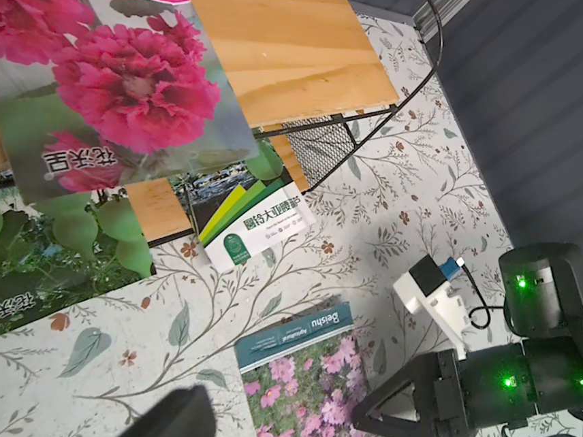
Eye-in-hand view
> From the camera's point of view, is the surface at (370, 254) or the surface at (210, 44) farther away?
the surface at (370, 254)
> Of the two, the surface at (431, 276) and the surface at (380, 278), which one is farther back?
The farther one is the surface at (380, 278).
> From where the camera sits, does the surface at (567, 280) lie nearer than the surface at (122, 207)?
yes
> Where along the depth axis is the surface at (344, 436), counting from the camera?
It's roughly 428 millimetres from the lens.
